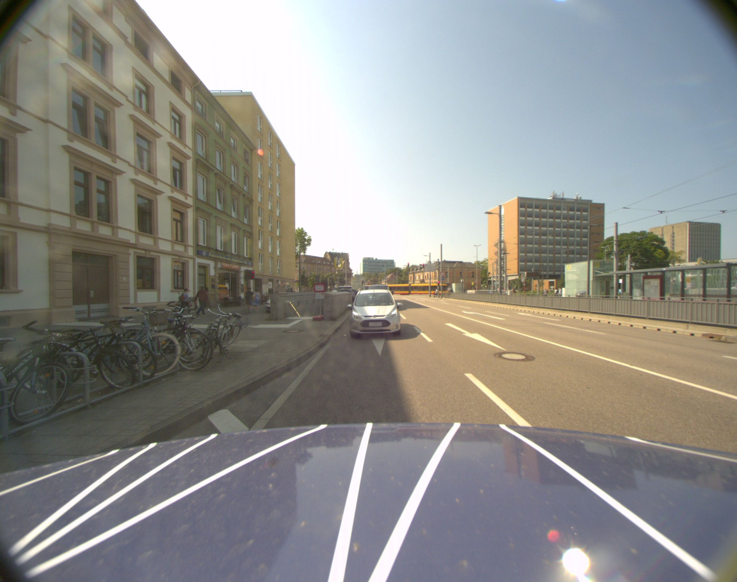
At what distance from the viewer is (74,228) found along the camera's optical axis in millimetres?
11246

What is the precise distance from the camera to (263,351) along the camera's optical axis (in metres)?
6.83

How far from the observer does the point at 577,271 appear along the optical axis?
1112 inches

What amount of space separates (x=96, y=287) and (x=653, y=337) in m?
23.2

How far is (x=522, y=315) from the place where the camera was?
51.1ft

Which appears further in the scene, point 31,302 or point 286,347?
point 31,302

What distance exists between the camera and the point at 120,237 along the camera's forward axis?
1336 centimetres

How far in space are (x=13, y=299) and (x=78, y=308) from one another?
2.31 m

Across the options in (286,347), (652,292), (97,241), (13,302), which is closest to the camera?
(286,347)

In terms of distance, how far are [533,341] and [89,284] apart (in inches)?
736

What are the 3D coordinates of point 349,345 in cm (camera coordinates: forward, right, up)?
(801, -64, -161)

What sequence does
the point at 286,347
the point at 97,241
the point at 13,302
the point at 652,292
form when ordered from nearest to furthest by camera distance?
the point at 286,347, the point at 13,302, the point at 97,241, the point at 652,292

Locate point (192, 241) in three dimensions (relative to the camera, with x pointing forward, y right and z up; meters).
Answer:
(18.85, -12.90, 3.77)

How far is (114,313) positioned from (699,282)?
35.6 m

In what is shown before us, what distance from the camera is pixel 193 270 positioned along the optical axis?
61.9 feet

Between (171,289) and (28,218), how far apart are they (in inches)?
291

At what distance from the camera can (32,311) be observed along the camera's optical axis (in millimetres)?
10020

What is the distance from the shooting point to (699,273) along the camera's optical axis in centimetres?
1756

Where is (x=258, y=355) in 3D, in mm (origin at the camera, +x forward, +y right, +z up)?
(6538, -2806, -1543)

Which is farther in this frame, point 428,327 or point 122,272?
point 122,272

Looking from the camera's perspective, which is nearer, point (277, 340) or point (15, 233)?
point (277, 340)

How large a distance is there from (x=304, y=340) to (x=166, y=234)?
14.5 metres

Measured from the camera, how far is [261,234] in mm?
30851
